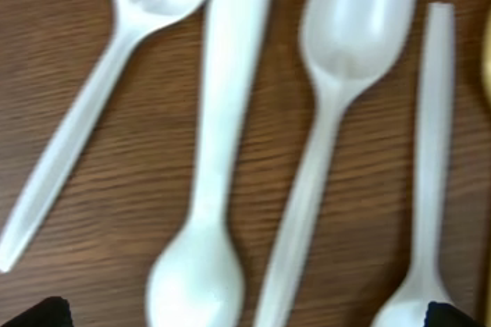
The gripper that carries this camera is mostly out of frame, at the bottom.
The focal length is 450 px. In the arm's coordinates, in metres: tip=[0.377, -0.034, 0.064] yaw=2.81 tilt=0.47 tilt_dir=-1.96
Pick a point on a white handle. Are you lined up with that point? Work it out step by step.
White handle: at (50, 173)
Going straight down, the gripper lands at: (240, 260)
Error right in the image ≈ -0.072 m
Error up in the image ≈ 0.032 m
Image right, in the arm's axes = (cos(yaw), sin(yaw)) = (cos(2.81), sin(2.81)) = (-0.946, 0.326)
Image up, in the arm's axes = (-sin(yaw), cos(yaw)) = (-0.326, -0.946)
Move = error right × image right + error up × image up = -0.072 × (-0.946, 0.326) + 0.032 × (-0.326, -0.946) = (0.058, -0.054) m
Target = tip + move = (0.377, -0.034) + (0.058, -0.054) = (0.435, -0.088) m
Length of the move = √(0.058² + (-0.054)²) = 0.079 m
Lined up (within 0.02 m)? 0.079 ≥ 0.02, so no
